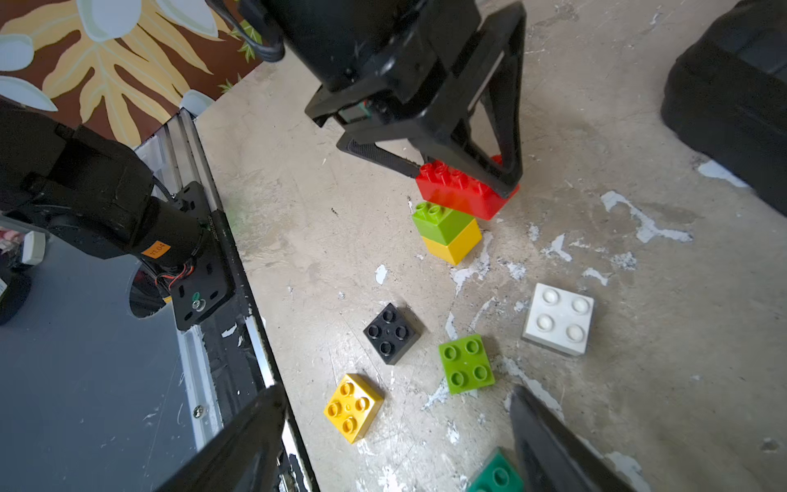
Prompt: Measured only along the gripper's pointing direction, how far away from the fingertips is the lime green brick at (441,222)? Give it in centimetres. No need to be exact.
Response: Approximately 11 cm

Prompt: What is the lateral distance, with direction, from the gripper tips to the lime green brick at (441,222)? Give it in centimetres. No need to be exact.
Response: 3 cm right

